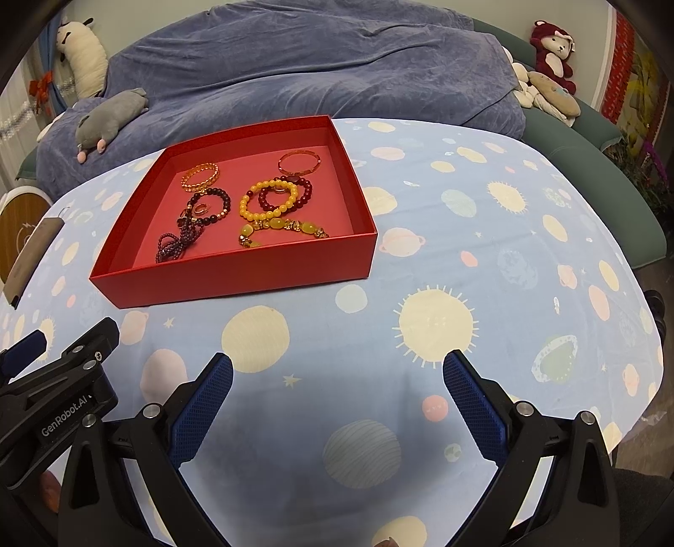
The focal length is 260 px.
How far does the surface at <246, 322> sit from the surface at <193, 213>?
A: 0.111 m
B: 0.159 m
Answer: B: 0.159 m
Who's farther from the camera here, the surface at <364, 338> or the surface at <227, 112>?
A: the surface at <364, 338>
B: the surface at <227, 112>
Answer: B: the surface at <227, 112>
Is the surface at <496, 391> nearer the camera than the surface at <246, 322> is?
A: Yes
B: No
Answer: A: Yes
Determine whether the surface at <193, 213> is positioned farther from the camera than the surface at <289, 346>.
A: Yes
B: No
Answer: A: Yes
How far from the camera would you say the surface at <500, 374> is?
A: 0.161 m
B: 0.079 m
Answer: A: 0.161 m
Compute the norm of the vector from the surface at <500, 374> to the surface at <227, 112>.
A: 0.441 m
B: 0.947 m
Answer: B: 0.947 m
